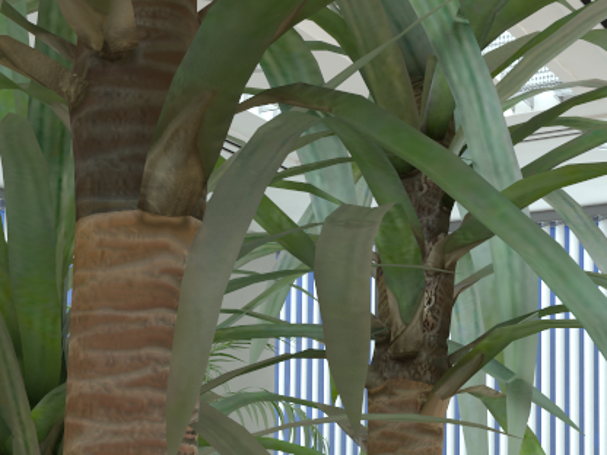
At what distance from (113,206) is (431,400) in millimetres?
238

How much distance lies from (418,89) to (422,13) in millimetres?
59

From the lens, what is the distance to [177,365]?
0.42 meters

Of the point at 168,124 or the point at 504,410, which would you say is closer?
the point at 168,124

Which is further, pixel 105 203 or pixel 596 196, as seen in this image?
pixel 596 196

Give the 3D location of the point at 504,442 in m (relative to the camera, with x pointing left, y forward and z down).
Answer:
(-1.17, 7.61, 1.26)

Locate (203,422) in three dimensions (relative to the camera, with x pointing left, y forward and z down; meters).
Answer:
(0.03, 0.45, 0.07)

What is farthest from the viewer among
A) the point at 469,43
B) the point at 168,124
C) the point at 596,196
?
the point at 596,196

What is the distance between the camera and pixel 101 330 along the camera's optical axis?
1.42ft

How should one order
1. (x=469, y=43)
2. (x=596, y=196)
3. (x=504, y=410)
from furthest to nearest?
(x=596, y=196), (x=504, y=410), (x=469, y=43)

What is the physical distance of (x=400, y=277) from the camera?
605 millimetres

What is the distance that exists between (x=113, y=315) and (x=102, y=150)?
58mm

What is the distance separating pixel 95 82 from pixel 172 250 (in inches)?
2.5

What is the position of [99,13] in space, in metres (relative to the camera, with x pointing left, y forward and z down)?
(0.07, 0.43, -0.07)

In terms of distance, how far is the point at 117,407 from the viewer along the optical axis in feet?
1.40

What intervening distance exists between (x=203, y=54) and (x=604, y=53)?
488 centimetres

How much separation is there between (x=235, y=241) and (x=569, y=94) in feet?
17.6

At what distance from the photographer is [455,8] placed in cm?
61

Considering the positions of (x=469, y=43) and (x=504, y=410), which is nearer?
(x=469, y=43)

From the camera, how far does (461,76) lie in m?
0.63

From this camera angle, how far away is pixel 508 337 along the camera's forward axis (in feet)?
1.97

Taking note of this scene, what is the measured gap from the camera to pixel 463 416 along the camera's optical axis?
86 centimetres

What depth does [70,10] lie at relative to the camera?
1.43 ft
